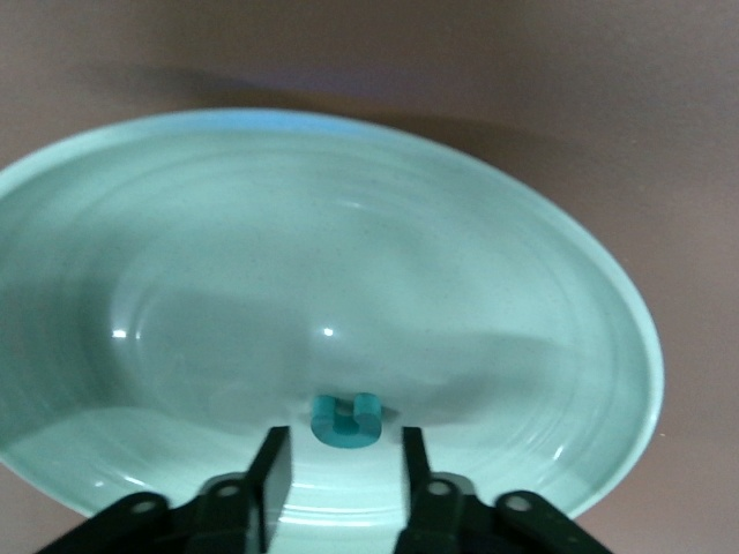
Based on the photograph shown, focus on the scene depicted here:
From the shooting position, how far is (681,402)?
158 mm

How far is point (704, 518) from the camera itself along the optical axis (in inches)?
8.32

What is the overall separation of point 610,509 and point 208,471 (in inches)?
7.17

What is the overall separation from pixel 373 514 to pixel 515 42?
0.180 m

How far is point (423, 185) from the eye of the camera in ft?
0.310

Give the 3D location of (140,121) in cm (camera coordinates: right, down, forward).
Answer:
(-3.9, -2.7, 7.4)

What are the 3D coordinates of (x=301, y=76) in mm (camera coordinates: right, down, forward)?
(-15, -43, 93)

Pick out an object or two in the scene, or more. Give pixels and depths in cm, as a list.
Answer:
- green plate (208, 267): 11.9 cm

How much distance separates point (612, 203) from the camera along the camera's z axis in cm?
11.0

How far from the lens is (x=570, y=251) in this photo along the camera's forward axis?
0.319 feet

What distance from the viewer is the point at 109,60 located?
91mm

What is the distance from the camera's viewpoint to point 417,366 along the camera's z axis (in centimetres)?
14.2

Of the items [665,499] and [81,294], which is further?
[665,499]

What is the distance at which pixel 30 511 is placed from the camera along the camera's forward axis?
21.2 centimetres

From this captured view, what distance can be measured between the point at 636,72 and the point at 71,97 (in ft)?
0.395

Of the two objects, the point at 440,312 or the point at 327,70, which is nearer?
the point at 327,70

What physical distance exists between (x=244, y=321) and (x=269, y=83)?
67 mm
